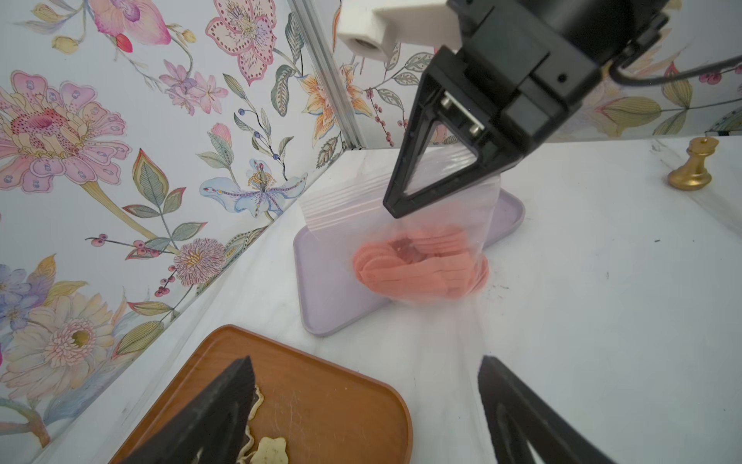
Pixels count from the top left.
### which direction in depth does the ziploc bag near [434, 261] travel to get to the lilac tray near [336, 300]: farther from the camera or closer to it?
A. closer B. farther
B.

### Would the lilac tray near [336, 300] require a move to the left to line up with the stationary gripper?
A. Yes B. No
B.

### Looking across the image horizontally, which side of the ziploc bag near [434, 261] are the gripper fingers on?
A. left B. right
A.

